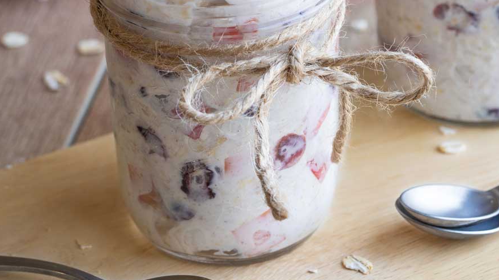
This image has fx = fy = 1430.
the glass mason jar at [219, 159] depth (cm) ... 39.9
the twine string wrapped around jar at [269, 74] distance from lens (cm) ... 38.1
